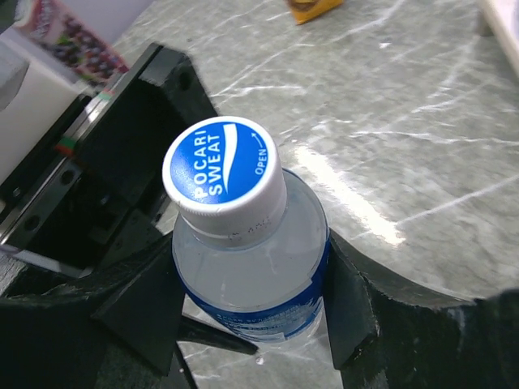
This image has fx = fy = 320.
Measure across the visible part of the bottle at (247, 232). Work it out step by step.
Physical span ≈ 5.6 cm
Edge pixels: (173, 243), (326, 222)
Span in the image = √((326 − 173)² + (243 − 222)²) = 154 px
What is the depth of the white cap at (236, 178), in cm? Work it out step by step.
Physical span ≈ 2.8 cm
Edge pixels: (173, 200), (279, 164)
Span in the image = √((279 − 173)² + (200 − 164)²) = 112 px
Distance from the camera = focal length × physical span ÷ span in the image = 320 × 2.8 ÷ 112 = 8.0 cm
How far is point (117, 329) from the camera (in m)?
0.075
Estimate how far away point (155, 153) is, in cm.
14.8
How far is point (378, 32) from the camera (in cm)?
39.5
